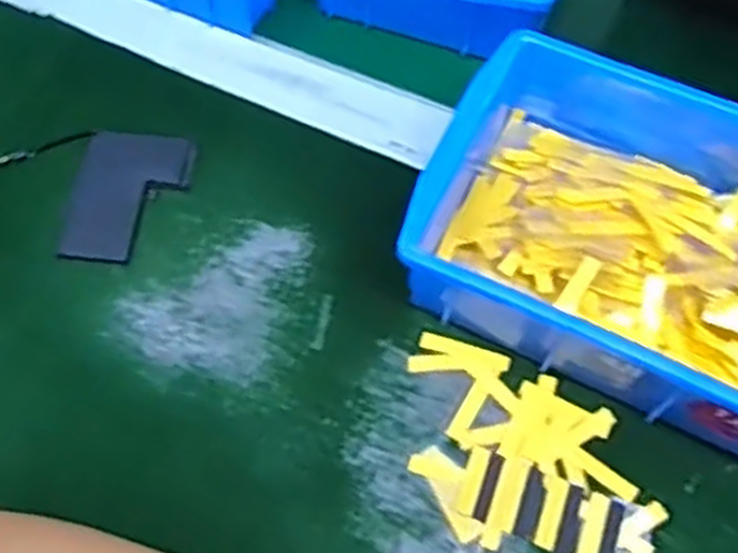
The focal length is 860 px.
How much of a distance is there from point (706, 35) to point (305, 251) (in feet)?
0.892

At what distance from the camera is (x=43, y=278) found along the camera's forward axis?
16.19 inches

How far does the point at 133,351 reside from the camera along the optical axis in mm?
400

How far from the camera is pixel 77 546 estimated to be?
1.000ft

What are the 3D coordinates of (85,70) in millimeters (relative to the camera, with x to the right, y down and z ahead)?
(-163, -118, 467)

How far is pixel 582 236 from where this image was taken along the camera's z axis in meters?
0.402

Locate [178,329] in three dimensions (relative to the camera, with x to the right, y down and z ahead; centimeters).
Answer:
(-9.3, 2.5, 40.7)

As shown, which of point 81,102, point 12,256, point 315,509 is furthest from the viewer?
point 81,102

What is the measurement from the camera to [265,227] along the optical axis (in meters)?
0.434

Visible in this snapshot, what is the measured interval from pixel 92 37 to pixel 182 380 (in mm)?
221

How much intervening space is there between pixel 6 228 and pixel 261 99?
0.508ft

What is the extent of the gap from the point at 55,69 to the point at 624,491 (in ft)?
1.189

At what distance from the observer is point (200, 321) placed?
41.1 cm

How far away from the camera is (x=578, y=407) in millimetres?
398

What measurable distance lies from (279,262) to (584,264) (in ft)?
0.466

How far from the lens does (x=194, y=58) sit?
0.487 metres

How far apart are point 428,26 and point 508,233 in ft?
0.449

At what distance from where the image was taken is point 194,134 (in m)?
0.451

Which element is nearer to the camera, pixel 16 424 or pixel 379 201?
pixel 16 424

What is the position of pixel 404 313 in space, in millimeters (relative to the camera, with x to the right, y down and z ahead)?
(15, 16, 415)

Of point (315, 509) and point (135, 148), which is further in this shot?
point (135, 148)

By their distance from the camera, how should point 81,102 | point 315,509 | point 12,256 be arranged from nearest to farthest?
point 315,509, point 12,256, point 81,102
